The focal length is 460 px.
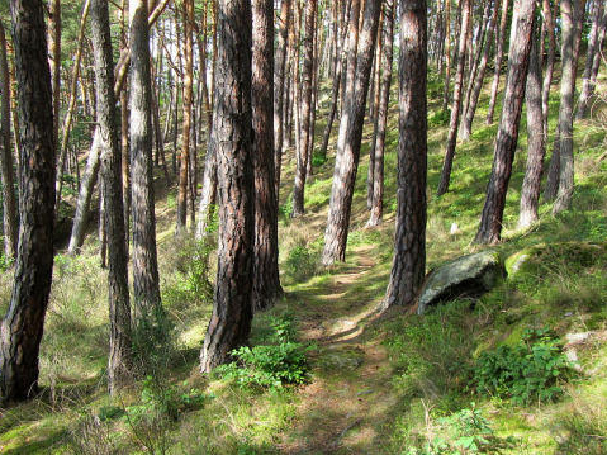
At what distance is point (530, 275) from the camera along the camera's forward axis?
17.2 feet

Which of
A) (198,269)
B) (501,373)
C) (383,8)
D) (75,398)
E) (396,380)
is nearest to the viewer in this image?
(501,373)

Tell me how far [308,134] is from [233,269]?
13.8 metres

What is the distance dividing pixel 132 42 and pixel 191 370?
5.54m

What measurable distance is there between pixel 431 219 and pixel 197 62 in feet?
104

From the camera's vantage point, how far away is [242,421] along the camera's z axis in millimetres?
4313

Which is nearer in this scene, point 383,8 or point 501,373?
point 501,373

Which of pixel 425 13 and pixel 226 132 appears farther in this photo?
pixel 425 13

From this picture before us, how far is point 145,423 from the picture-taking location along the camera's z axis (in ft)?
12.8

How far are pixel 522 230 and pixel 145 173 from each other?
7504 millimetres

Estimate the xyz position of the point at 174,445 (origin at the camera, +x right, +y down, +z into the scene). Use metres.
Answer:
(-1.10, 1.85, 3.98)

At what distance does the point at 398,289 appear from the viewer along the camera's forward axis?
659cm

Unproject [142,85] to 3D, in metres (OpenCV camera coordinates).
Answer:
(-2.68, -2.37, 7.83)

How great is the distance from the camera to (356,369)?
526cm

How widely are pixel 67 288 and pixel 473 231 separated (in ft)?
30.2

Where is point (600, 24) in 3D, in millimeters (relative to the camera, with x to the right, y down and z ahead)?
(12557, -8586, 19365)

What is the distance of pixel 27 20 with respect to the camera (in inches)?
213

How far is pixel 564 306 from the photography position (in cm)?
424

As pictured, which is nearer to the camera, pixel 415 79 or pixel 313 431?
pixel 313 431

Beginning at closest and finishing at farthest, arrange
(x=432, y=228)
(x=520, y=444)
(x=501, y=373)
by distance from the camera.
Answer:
(x=520, y=444), (x=501, y=373), (x=432, y=228)

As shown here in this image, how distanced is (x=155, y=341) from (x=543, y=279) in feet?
15.4

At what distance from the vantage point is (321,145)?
1039 inches

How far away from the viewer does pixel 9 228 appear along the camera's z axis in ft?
39.7
